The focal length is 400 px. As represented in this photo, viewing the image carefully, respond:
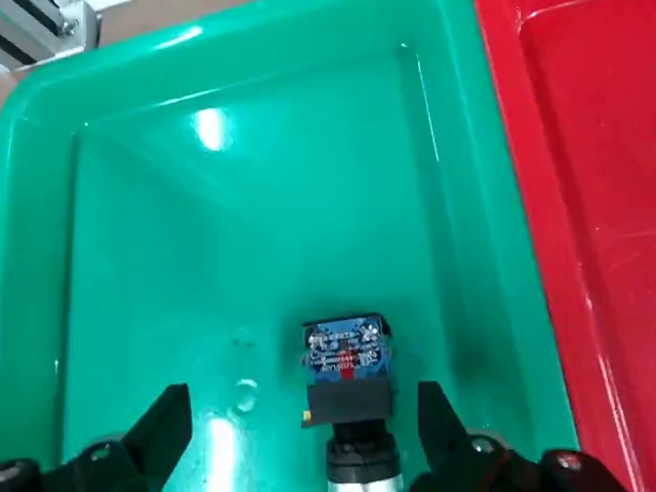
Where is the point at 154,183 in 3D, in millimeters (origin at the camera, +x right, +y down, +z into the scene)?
(-100, -37, 227)

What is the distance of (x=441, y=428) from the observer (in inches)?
4.26

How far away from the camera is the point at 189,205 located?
218 mm

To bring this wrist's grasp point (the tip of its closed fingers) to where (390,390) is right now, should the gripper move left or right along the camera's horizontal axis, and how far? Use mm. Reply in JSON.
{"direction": "right", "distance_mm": 31}

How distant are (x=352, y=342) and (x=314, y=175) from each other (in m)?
0.09

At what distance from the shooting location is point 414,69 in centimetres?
20.5

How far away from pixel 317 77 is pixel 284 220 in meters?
0.08

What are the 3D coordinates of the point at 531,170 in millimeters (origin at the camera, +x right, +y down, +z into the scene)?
(79, -30, 154)

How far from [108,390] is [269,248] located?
0.369 feet

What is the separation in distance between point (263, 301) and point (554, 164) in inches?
5.93

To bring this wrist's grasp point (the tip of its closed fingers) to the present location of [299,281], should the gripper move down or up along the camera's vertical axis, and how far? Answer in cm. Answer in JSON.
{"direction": "up", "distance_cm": 3.8}

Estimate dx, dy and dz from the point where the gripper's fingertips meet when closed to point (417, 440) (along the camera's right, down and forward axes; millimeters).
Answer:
(46, 27, 12)

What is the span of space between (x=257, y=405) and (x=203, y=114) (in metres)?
0.16

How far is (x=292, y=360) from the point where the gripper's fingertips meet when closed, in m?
0.03

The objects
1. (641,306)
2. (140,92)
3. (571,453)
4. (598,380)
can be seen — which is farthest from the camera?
(140,92)

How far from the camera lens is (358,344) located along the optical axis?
15.5cm

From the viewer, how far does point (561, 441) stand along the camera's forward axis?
0.13 metres

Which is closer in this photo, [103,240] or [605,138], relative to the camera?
[605,138]

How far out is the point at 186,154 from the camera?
8.91 inches

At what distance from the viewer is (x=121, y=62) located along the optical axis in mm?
214

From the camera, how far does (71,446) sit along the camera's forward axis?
0.20m

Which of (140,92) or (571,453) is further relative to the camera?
(140,92)

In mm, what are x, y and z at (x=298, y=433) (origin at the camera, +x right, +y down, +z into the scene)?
(-14, 84, 179)

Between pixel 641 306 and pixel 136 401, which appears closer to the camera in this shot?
pixel 641 306

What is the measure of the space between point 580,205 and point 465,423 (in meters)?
0.11

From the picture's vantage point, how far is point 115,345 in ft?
0.69

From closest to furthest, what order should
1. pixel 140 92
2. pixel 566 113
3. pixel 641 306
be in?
pixel 641 306 < pixel 566 113 < pixel 140 92
